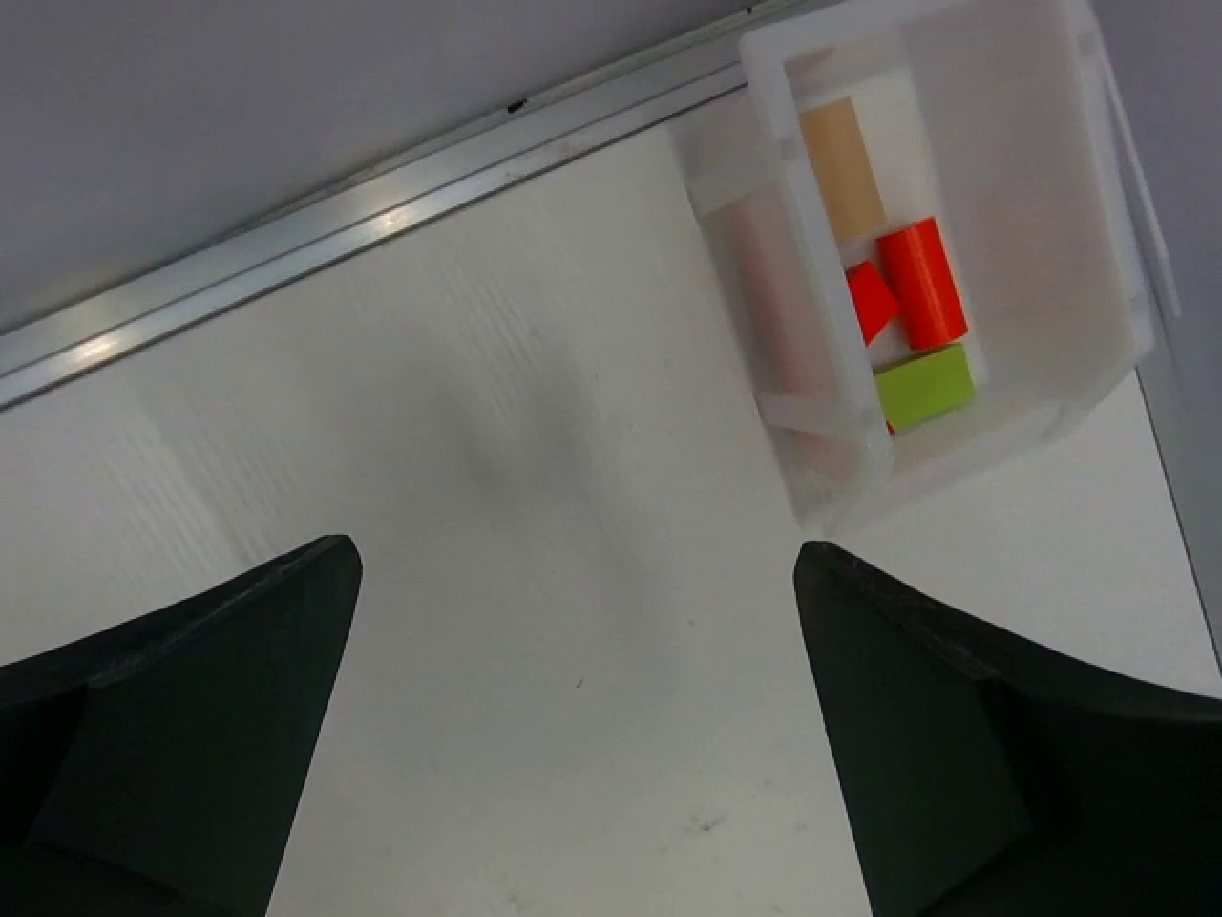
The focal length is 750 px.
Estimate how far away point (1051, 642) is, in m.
0.386
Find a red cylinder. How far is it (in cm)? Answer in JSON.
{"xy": [913, 256], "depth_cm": 33.4}
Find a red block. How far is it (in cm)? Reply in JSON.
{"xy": [875, 304], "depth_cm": 33.6}
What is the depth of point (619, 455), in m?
0.325
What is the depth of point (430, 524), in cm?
31.0
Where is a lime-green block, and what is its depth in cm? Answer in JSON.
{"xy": [930, 383], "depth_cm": 34.4}
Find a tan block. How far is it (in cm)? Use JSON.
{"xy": [833, 138], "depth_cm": 32.5}
